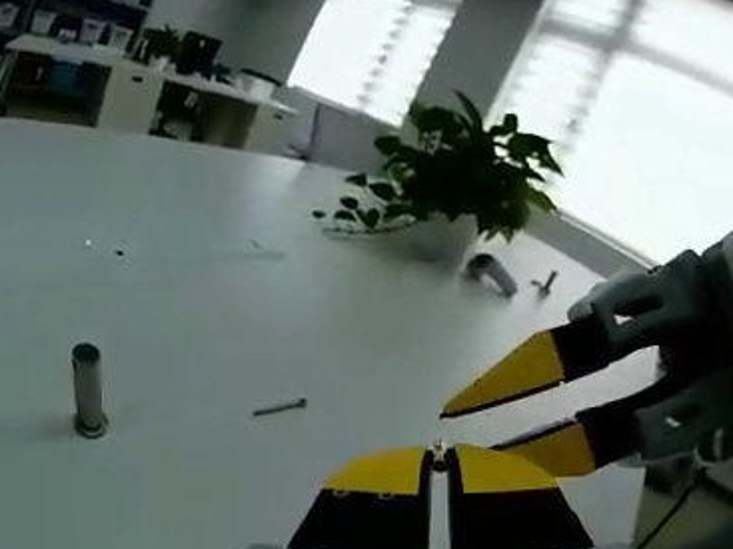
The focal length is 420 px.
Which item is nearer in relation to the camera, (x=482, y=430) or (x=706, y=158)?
(x=482, y=430)

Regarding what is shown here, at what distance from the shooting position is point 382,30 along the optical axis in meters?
3.219

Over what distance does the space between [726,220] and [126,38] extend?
5512 millimetres

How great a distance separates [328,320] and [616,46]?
2601mm

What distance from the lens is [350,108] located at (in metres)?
3.432

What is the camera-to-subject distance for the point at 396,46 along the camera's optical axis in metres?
3.127

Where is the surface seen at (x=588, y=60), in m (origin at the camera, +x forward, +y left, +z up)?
(2.128, -1.336, 1.345)

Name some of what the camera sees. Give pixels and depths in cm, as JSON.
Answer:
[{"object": "upright pin", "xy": [86, 388], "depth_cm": 21.3}]

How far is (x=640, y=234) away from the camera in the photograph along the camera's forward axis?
2020mm

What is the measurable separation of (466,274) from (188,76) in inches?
110.35

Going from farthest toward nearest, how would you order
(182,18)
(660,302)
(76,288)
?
(182,18)
(76,288)
(660,302)

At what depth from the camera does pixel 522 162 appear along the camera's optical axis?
849 millimetres

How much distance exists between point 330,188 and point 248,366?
2.685 ft

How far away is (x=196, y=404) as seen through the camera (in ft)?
0.990

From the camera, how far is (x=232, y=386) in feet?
1.111

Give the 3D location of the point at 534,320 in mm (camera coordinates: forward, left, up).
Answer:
(795, -333, -94)

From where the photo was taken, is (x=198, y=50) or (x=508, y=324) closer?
(x=508, y=324)

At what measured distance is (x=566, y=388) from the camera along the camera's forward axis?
560 mm
